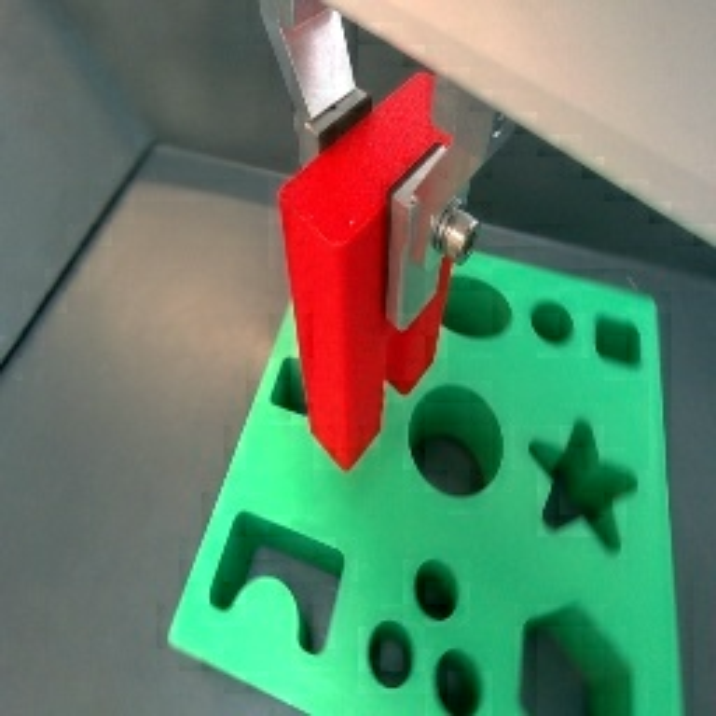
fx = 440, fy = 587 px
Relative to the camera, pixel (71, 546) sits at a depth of 27.9 cm.
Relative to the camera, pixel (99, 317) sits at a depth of 35.8 cm.
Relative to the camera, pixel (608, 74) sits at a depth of 6.1 cm.
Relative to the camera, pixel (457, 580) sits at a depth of 21.5 cm.
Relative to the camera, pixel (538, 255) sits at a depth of 36.6 cm.
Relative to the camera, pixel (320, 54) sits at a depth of 12.0 cm.
